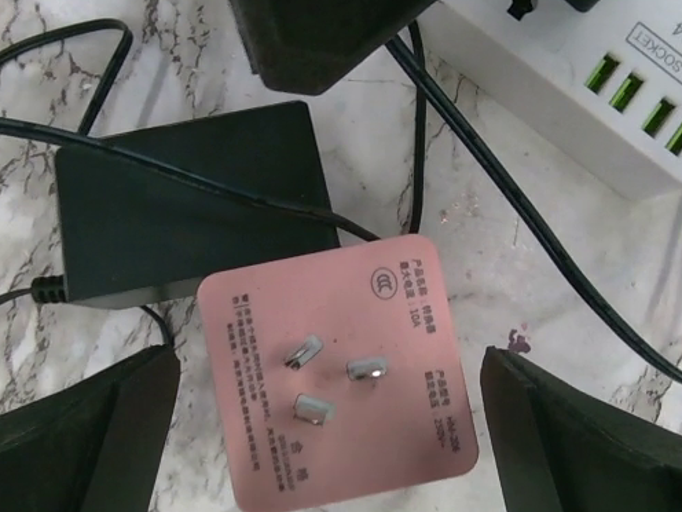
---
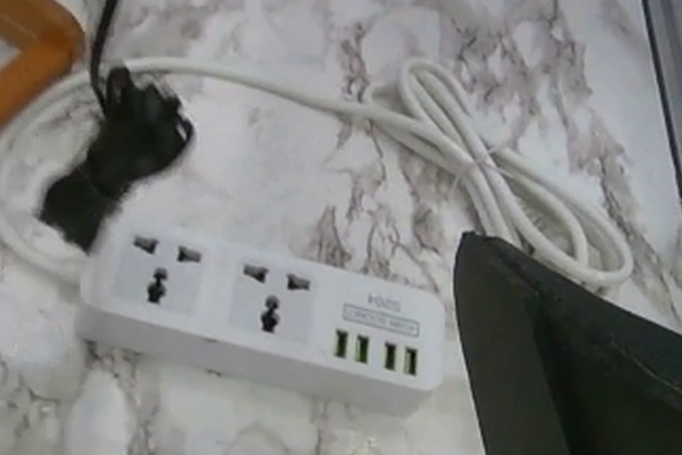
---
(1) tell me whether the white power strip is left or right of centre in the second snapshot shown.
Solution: left
